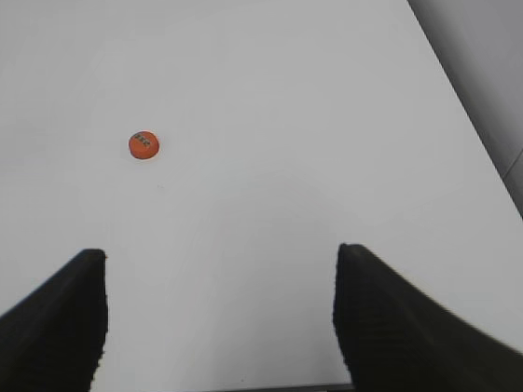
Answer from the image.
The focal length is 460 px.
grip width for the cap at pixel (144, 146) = 3 cm
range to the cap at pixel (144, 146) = 46 cm
